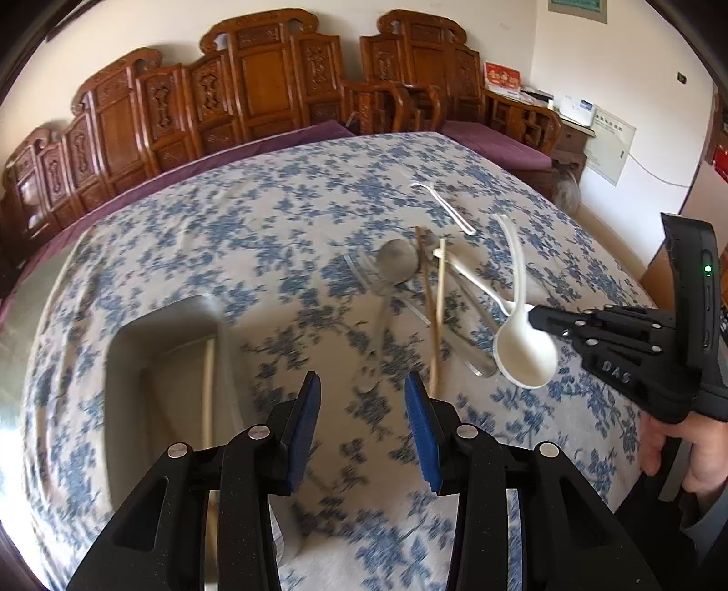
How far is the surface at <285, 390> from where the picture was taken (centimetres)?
21 cm.
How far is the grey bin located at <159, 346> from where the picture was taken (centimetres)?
21 cm.
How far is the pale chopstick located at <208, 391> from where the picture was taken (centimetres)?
20 cm.
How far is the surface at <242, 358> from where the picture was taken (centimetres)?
23 cm.
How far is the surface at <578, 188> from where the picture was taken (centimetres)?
125 cm.
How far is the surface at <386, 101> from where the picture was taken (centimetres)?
73 cm.
